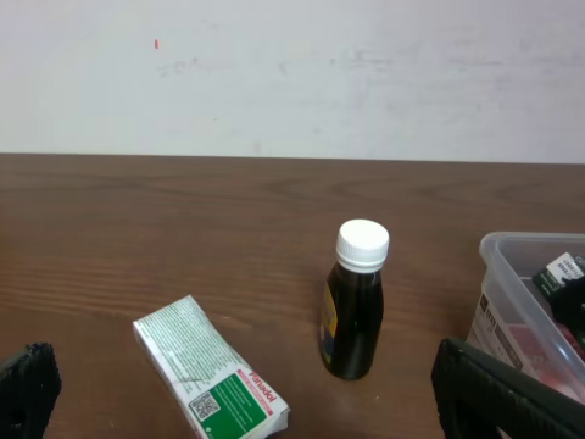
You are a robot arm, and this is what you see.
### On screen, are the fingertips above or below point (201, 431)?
Above.

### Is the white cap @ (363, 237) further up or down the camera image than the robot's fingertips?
Up.

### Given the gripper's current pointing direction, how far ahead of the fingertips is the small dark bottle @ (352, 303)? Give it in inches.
4.9 in.

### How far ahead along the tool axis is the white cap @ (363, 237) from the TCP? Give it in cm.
13.2 cm.

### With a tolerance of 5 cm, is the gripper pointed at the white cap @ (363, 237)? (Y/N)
N.

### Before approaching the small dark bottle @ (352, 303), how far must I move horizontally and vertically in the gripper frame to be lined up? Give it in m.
Right by 0.072 m, then down by 0.080 m.

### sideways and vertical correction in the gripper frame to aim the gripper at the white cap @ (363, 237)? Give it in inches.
Right by 2.9 in, then down by 1.5 in.

